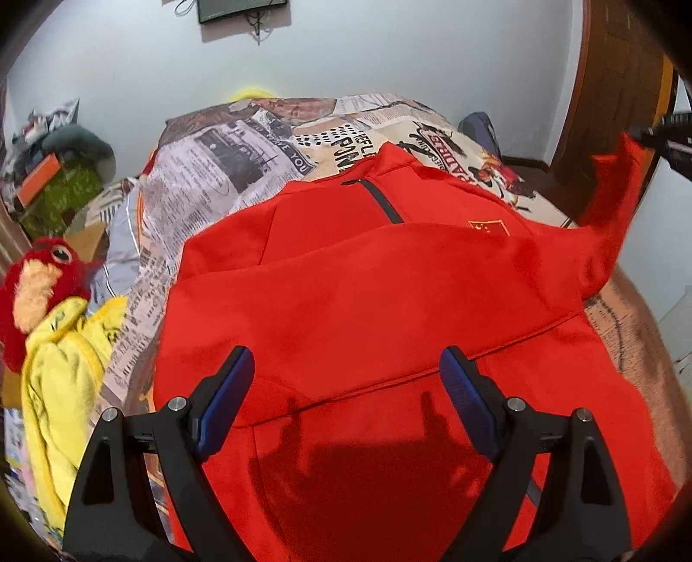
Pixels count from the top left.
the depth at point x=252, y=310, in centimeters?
23.9 centimeters
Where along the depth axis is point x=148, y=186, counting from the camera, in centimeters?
33.2 centimeters
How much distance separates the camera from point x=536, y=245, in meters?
0.250 meters
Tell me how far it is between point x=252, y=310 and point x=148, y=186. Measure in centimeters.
31.8 centimeters
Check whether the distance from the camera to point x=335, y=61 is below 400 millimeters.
No
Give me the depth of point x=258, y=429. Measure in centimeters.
17.4 centimeters
